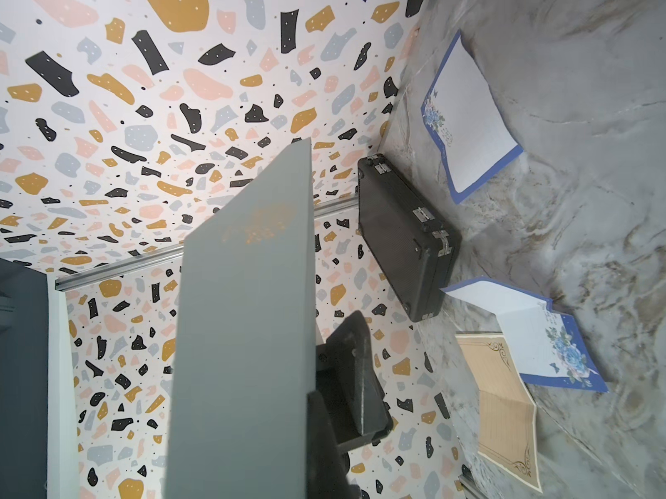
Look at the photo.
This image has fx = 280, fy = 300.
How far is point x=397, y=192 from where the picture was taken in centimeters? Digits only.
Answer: 54.0
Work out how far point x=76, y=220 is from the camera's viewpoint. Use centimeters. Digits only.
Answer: 56.2
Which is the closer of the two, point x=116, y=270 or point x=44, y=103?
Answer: point x=44, y=103
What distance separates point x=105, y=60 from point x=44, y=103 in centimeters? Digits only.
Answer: 11.2
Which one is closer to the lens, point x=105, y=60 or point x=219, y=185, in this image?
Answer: point x=105, y=60
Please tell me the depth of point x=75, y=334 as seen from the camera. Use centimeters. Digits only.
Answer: 73.6
